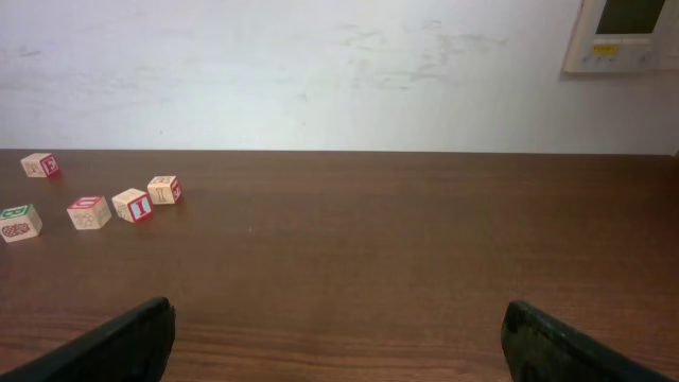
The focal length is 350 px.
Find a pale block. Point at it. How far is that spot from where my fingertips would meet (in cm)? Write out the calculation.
Where the fingertips would meet: pixel (335, 316), depth ≈ 9.5 cm
Pale block: pixel (19, 219), depth ≈ 39.9 cm
Forward = object depth - fingertip depth = 39.9 - 9.5 = 30.4 cm
Right of the fingertips ≈ -37.1 cm
Down from the fingertips ≈ -0.1 cm
Total distance = sqrt(forward^2 + right^2 + down^2) = sqrt(30.4^2 + (-37.1)^2 + (-0.1)^2) = 48.0 cm
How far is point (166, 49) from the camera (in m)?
0.555
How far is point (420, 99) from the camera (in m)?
0.580
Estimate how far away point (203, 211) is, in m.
0.459
